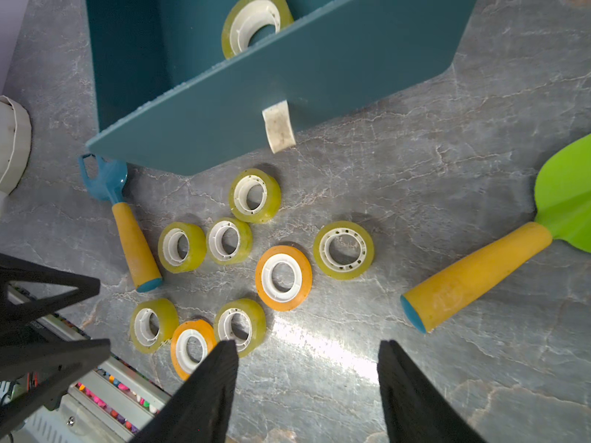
Shift needed to aim at the yellow-green tape roll at (x=252, y=179), excluding any forward motion? left: 0.05 meters, up: 0.01 meters
Am I to the right of the yellow handle at (x=447, y=292), meaning I should slide left? no
How far does the hand have to reach forward to get level with the yellow-green tape roll at (x=252, y=179)? 0.16 meters
